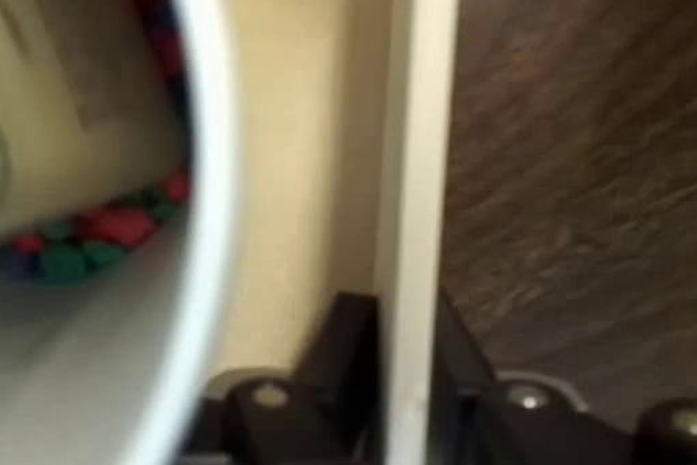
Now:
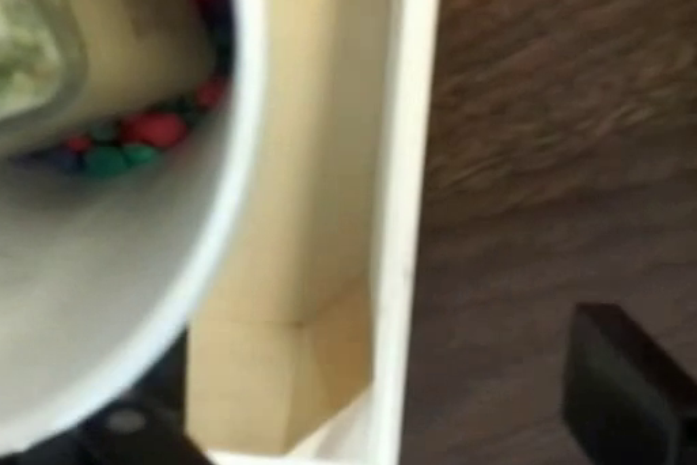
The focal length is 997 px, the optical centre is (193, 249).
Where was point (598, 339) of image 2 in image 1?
moved
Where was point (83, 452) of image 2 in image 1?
on the gripper
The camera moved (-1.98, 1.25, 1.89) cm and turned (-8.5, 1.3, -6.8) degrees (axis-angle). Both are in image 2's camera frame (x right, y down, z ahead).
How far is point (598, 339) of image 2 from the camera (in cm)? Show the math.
Same point in image 1: it moved, so can't triangulate
Depth: about 15.4 cm
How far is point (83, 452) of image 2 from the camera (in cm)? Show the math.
Same point in image 1: it moves with the camera, so can't triangulate
Depth: about 11.8 cm
